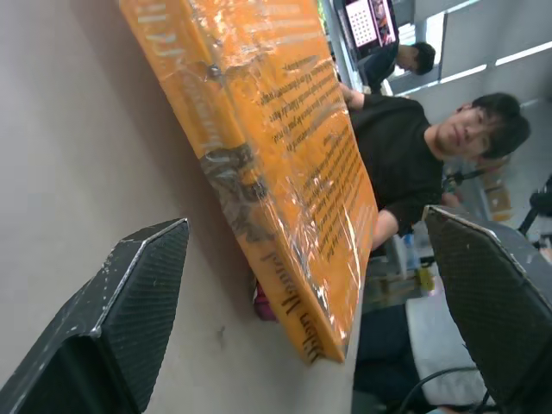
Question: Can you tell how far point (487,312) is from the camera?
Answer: Approximately 7.2 cm.

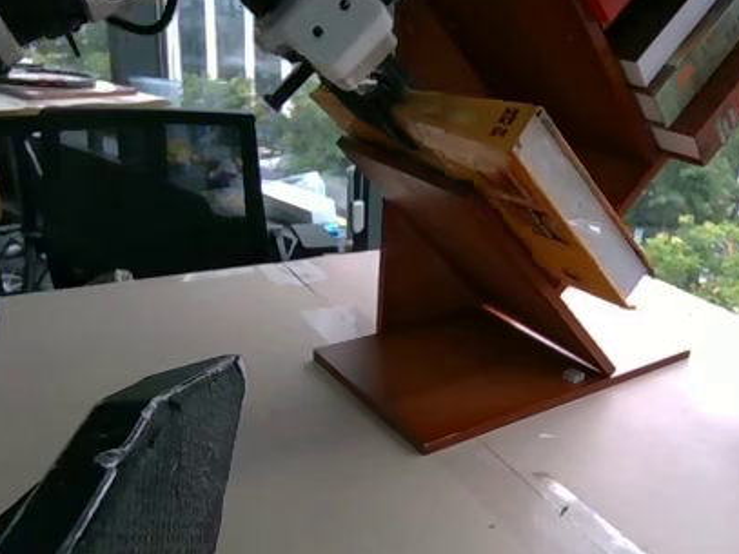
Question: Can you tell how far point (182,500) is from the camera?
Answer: Approximately 8.1 cm.

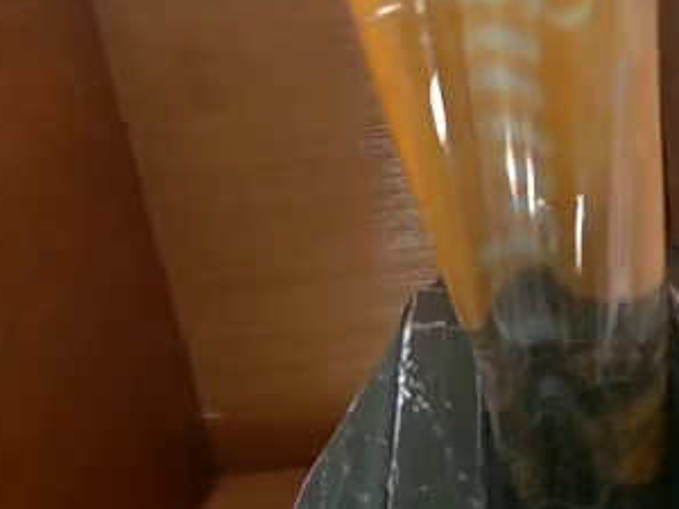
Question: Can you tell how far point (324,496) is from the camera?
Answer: Approximately 6.5 cm.

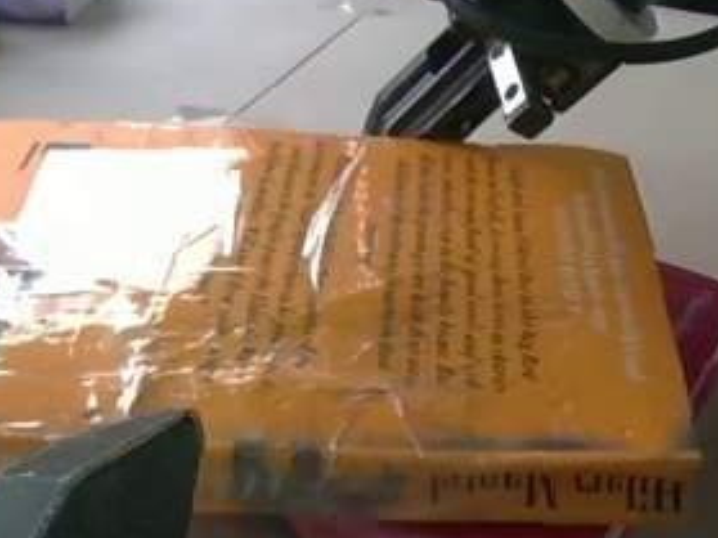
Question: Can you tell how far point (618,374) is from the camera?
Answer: Approximately 26.0 cm.

